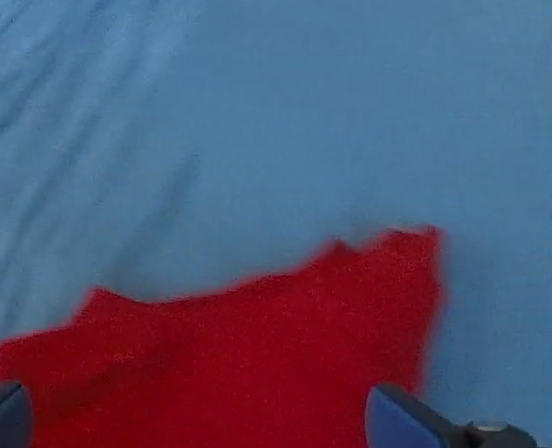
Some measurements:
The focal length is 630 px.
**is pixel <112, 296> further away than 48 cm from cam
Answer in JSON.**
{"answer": false}

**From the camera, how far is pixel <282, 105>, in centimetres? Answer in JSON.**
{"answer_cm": 44.0}

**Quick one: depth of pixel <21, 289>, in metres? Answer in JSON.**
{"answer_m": 0.407}

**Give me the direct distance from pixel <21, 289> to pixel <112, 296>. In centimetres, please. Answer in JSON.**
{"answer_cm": 8.9}

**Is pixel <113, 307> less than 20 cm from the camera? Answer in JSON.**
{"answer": false}

